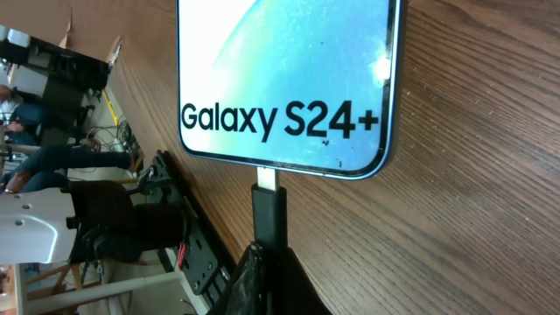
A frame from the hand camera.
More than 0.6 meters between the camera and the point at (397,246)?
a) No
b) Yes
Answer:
a
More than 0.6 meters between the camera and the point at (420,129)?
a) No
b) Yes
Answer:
a
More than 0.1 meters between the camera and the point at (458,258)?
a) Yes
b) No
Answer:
a
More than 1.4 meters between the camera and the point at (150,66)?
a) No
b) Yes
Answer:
a
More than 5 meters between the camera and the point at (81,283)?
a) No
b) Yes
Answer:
a
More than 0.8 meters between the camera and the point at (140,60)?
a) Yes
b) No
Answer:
b
